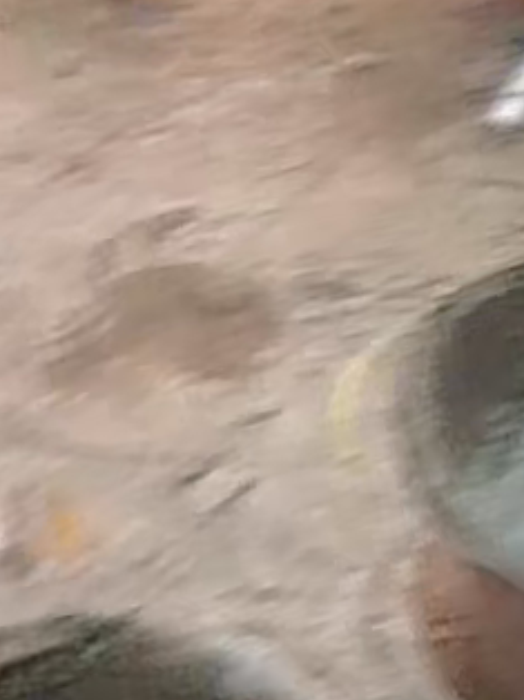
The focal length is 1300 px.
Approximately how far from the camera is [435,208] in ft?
3.325

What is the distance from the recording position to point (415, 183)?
3.379 ft

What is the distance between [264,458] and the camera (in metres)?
0.842

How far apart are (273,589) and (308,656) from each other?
0.062 meters

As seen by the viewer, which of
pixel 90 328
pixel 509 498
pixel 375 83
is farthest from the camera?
pixel 375 83

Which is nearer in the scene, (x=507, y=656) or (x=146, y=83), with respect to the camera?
(x=507, y=656)

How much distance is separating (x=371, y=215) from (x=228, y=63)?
221mm

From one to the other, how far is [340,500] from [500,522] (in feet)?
0.538

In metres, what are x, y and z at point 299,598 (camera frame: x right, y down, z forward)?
(0.022, 0.148, 0.765)

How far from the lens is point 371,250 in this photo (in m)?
0.984

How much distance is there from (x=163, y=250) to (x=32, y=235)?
0.096 metres

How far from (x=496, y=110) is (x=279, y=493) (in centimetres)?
41.3

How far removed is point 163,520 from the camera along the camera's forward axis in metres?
0.814

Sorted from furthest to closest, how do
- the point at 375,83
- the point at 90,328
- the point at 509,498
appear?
the point at 375,83, the point at 90,328, the point at 509,498

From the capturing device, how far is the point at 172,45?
3.812 feet

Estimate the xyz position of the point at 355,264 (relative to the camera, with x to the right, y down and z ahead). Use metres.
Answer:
(0.071, -0.064, 0.977)

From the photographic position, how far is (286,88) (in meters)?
1.112

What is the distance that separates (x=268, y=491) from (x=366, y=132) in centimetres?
37.2

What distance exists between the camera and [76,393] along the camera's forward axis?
0.893 meters

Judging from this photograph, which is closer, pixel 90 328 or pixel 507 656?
pixel 507 656

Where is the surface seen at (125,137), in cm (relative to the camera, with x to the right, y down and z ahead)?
(-10.6, -16.9, 106.8)

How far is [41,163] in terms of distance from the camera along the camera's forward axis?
1.043m
